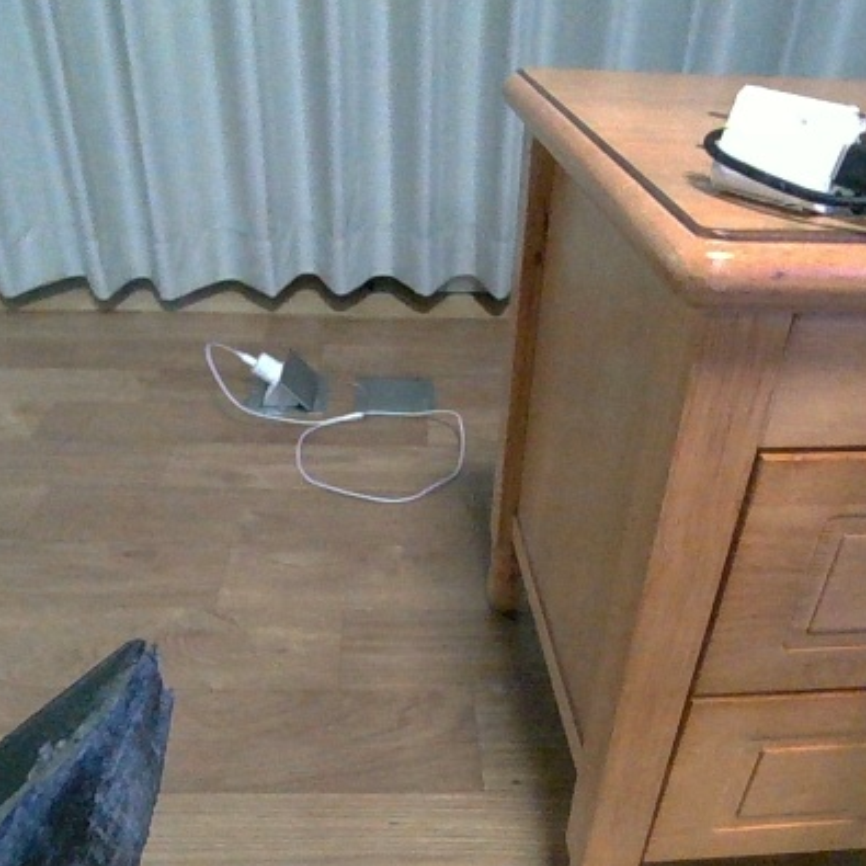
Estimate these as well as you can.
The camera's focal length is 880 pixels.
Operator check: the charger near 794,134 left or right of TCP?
Right!
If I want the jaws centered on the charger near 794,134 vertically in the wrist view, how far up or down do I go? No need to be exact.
Move 1 inch up.
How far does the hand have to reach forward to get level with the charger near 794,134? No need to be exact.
Looks like 10 inches.
